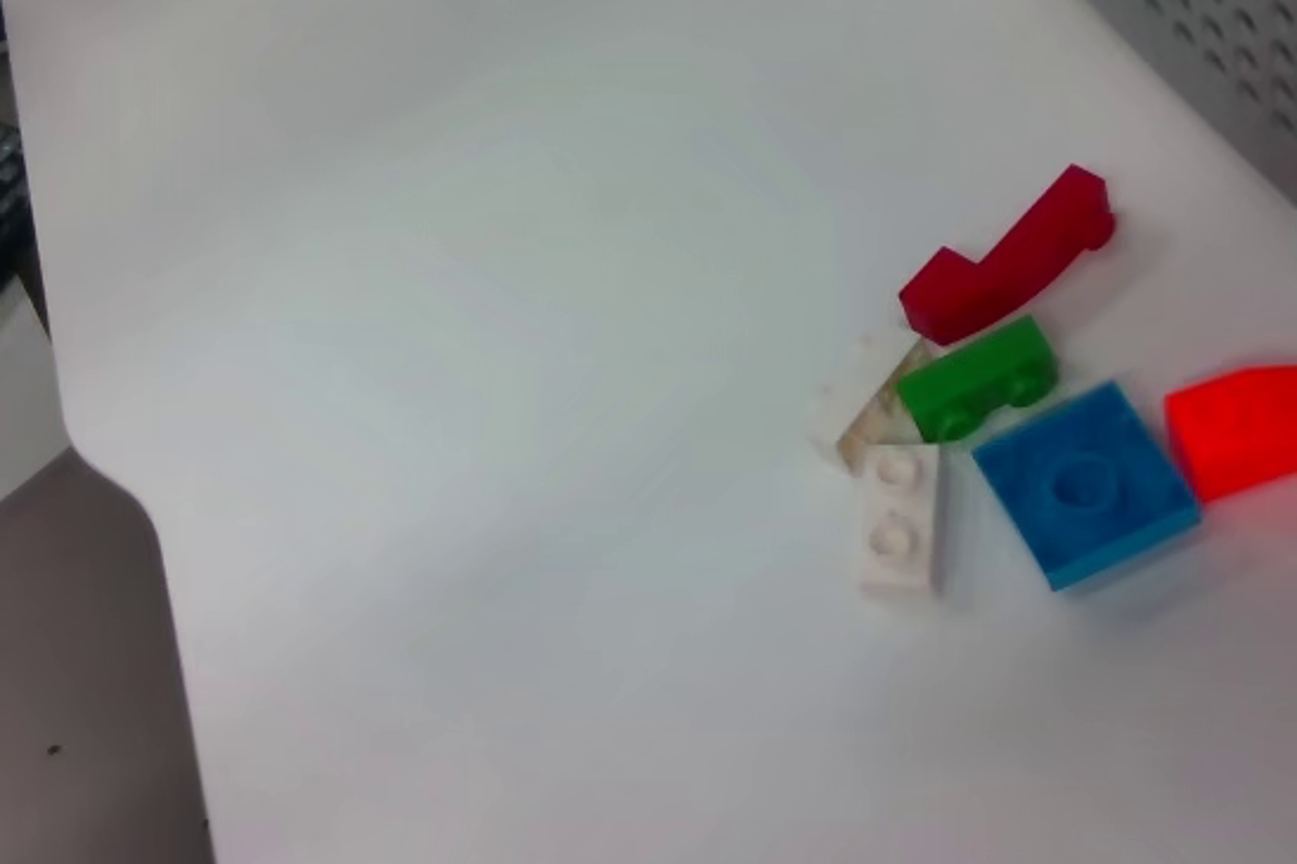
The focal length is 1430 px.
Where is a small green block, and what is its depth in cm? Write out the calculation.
Pixel: (1004, 368)
Opposite edges: (912, 416), (1049, 350)
Size in the image = √((1049 − 912)² + (416 − 350)²) = 152 px
True size ≈ 3.1 cm
Distance = focal length × true size ÷ size in the image = 1430 × 3.1 ÷ 152 = 29.2 cm
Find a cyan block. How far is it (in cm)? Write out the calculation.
Pixel: (1085, 479)
Opposite edges: (1051, 410), (1125, 559)
Size in the image = √((1125 − 1051)² + (559 − 410)²) = 166 px
True size ≈ 3.3 cm
Distance = focal length × true size ÷ size in the image = 1430 × 3.3 ÷ 166 = 28.4 cm
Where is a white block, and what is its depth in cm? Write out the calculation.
Pixel: (900, 479)
Opposite edges: (896, 593), (900, 449)
Size in the image = √((900 − 896)² + (593 − 449)²) = 144 px
True size ≈ 3.1 cm
Distance = focal length × true size ÷ size in the image = 1430 × 3.1 ÷ 144 = 30.8 cm
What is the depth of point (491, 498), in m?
0.358
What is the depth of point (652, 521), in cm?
33.5
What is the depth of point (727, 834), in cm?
29.0
